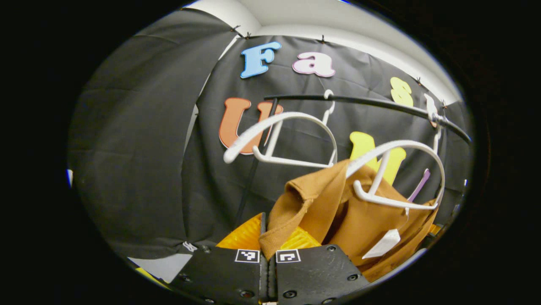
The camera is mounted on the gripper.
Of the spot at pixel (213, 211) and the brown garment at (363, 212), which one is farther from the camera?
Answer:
the spot at pixel (213, 211)
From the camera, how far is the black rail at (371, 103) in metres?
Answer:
~0.180m
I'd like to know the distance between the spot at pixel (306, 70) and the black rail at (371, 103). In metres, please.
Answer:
~0.534m
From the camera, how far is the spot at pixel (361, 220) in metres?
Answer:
~0.139m
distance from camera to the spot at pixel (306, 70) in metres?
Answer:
~0.550m
